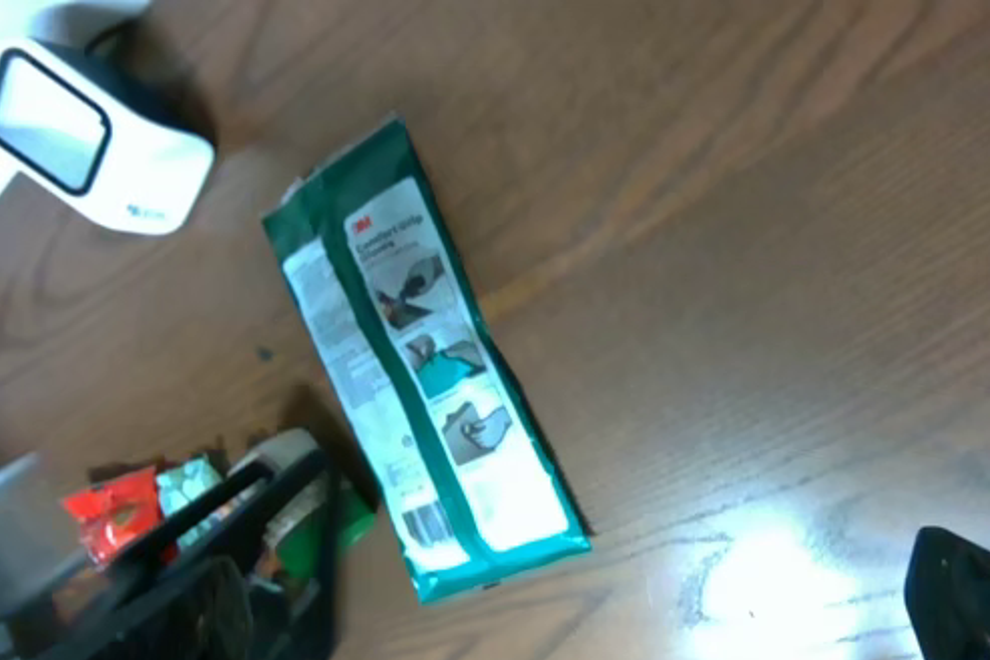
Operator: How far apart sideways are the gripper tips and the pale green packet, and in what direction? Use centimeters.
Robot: 8.3 cm left
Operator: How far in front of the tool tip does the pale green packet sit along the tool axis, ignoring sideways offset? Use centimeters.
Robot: About 29.9 cm
